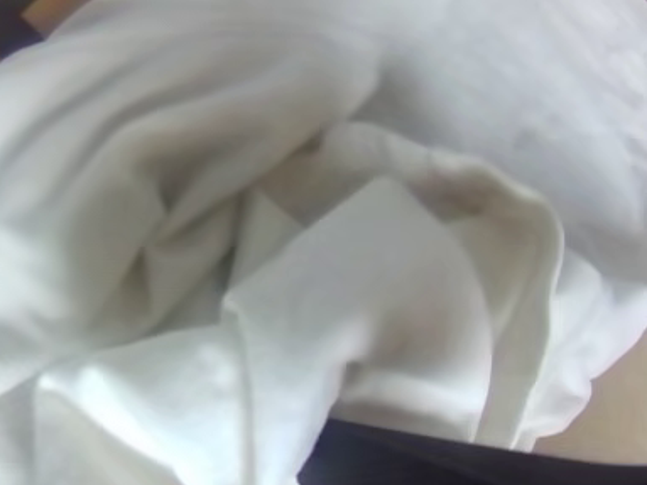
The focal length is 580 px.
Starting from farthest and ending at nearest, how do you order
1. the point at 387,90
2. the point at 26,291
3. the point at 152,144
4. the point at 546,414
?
the point at 387,90 → the point at 546,414 → the point at 152,144 → the point at 26,291

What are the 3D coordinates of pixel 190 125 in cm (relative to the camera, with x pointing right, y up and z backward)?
(-3.1, 2.8, -13.6)

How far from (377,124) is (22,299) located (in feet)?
0.460

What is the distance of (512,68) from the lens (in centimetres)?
26.5

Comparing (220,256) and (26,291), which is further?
(220,256)

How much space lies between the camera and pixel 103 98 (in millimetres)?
127

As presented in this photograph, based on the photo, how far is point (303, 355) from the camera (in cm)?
9.7

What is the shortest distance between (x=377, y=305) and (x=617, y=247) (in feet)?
0.660

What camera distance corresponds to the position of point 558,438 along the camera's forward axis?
0.208 m

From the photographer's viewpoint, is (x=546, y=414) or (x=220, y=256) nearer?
(x=220, y=256)

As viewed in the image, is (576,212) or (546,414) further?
(576,212)

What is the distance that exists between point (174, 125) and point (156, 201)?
0.064 ft

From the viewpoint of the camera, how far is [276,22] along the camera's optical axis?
0.161 meters

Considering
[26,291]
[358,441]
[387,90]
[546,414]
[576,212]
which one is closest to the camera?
[358,441]

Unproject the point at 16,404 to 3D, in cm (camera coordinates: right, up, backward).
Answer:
(-6.8, -3.7, -11.4)

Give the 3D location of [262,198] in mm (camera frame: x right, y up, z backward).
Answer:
(-15, 11, -146)

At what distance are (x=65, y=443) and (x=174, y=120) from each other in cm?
7.8

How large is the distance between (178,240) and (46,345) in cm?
3.9

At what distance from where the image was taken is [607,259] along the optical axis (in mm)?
246

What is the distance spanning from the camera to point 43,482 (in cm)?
11.0

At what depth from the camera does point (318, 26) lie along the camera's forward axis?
6.71 inches

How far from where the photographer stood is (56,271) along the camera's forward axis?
0.374 ft

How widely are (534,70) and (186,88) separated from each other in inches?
8.00
